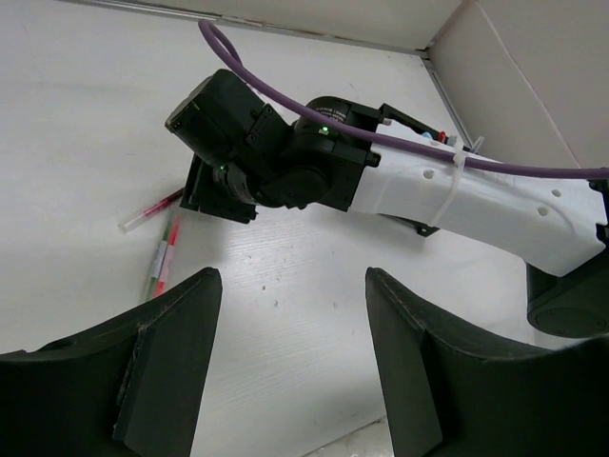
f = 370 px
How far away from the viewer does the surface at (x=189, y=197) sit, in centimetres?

Approx. 42 centimetres.

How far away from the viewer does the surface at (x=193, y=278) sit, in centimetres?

Approx. 13 centimetres.

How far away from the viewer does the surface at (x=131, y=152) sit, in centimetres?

Approx. 50 centimetres.

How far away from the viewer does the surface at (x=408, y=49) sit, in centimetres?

Approx. 94 centimetres.

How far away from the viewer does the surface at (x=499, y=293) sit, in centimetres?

Approx. 69 centimetres.

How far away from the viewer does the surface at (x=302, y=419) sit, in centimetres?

Approx. 45 centimetres.

